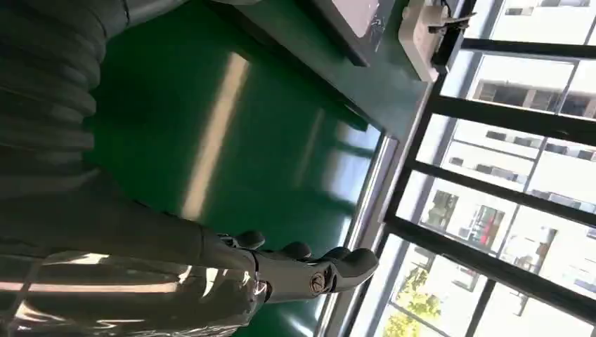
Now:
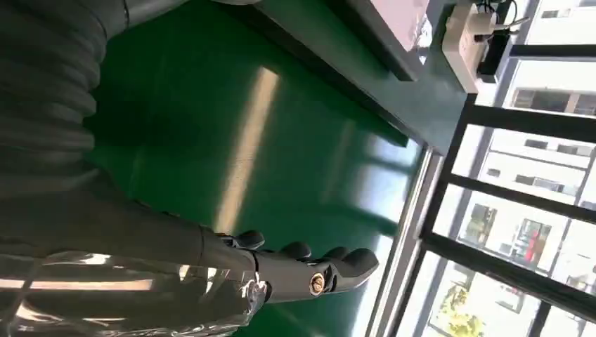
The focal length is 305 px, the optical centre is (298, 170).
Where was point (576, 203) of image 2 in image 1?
[524, 190]
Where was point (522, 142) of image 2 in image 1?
[484, 134]
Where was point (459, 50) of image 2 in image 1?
[413, 39]
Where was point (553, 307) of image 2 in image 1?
[498, 284]
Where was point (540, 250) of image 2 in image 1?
[493, 235]
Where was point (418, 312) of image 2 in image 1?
[380, 291]
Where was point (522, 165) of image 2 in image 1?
[481, 154]
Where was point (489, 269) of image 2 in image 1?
[448, 252]
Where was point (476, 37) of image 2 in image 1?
[430, 28]
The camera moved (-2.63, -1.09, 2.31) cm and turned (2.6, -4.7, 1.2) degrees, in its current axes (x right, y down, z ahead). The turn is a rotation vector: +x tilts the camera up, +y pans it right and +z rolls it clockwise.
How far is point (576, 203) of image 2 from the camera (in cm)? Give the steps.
In image 1: (524, 190)
Lens distortion: small
Corrected for the turn = (524, 190) rotated by (-2.6, 4.7, -1.2) degrees = (567, 200)
Parallax in x = 567 − 576 = -9 px, too small to triangulate
Estimated depth ≈ 207.0 cm
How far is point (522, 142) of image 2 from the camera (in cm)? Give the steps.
In image 1: (484, 134)
Lens distortion: small
Corrected for the turn = (484, 134) rotated by (-2.6, 4.7, -1.2) degrees = (518, 142)
Parallax in x = 518 − 522 = -4 px, too small to triangulate
Estimated depth ≈ 226.7 cm
